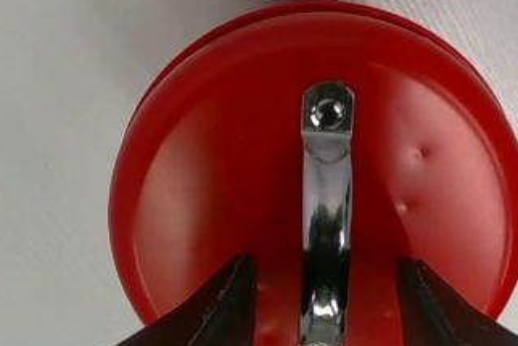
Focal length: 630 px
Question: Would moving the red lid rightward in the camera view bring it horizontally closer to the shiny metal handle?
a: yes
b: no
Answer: a: yes

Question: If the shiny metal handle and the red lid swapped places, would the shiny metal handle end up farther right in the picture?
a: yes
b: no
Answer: b: no

